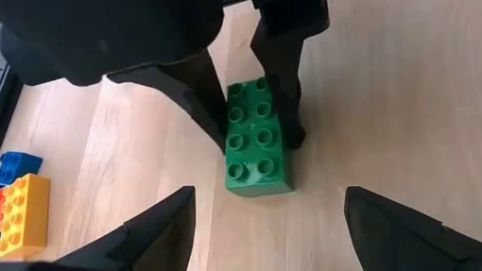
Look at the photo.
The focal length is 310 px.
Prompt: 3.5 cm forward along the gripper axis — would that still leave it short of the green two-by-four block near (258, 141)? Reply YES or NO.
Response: YES

